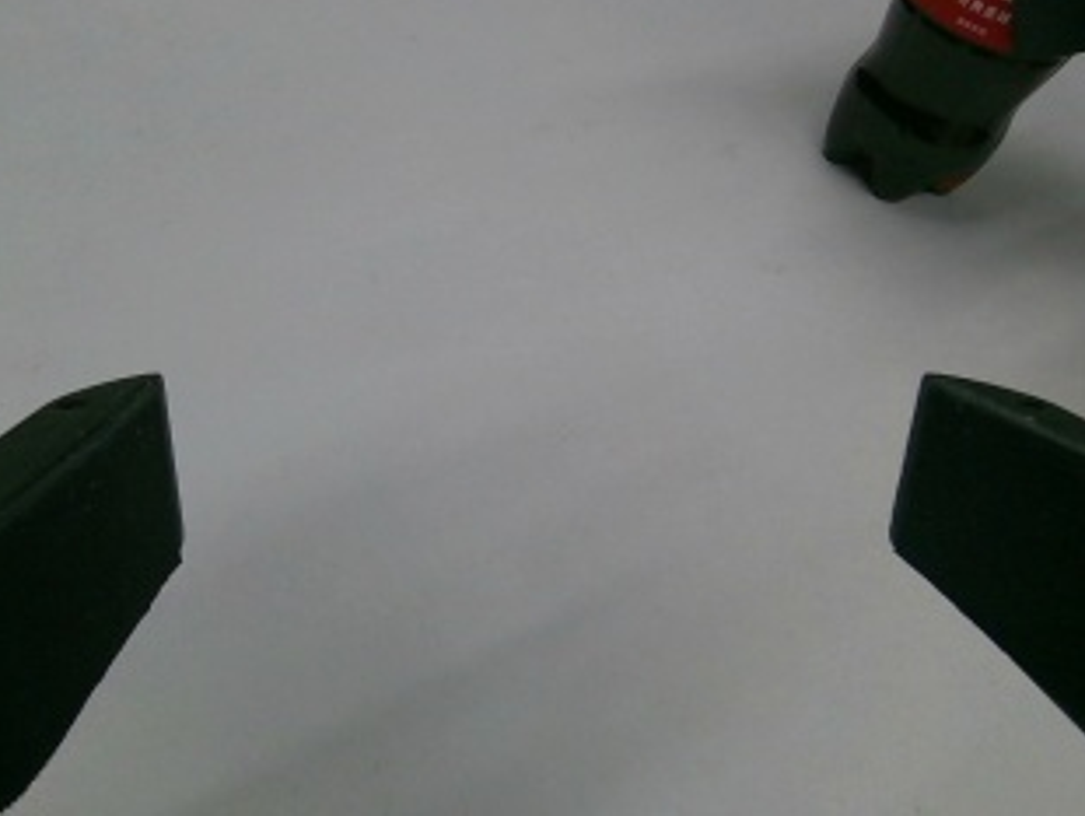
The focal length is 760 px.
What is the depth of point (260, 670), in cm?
17.0
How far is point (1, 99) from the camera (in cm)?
26.2
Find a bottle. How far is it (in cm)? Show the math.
Position in the image: (936, 89)
Endpoints: (881, 32), (1001, 128)
Apparent size = sqrt((1001 - 881)**2 + (128 - 32)**2) = 154 px
True size ~ 5.6 cm
Distance from the camera = focal length * true size / apparent size = 760 * 5.6 / 154 = 27.6 cm
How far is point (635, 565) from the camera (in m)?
0.199
